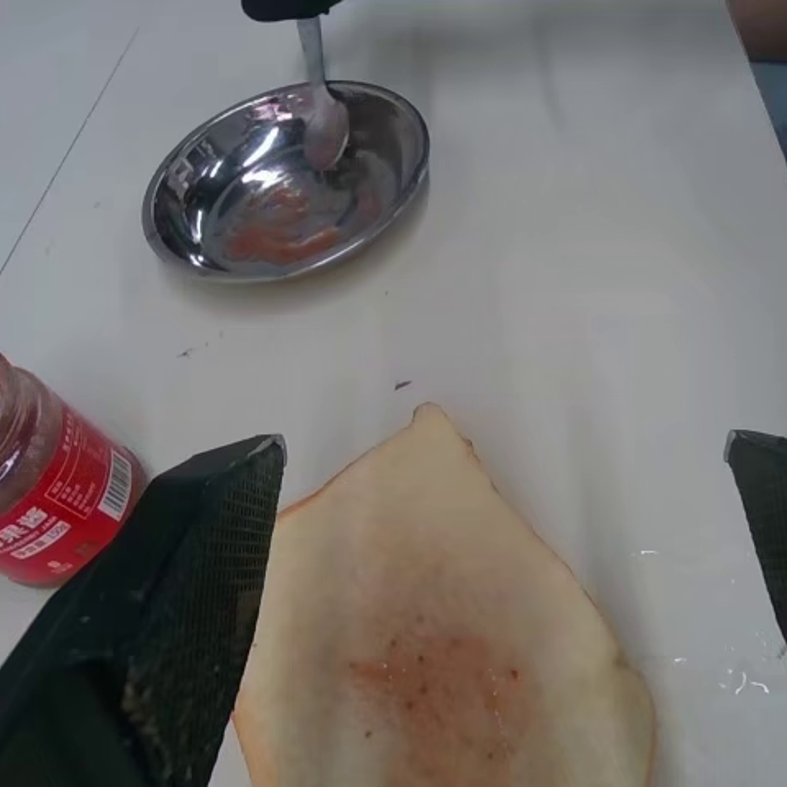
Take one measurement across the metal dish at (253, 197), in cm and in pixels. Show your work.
True span ≈ 13.6 cm
Edges: (147, 240), (426, 128)
Apparent span = sqrt((426 - 147)^2 + (240 - 128)^2) = 301 px
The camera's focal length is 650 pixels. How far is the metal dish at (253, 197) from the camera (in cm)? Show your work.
Distance = focal length * true span / apparent span = 650 * 13.6 / 301 = 29.4 cm
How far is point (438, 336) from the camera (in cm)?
25.9
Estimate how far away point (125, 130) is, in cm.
39.1
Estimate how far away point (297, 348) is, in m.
0.269
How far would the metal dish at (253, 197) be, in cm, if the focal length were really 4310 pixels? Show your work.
Distance = focal length * true span / apparent span = 4310 * 13.6 / 301 = 194.7 cm
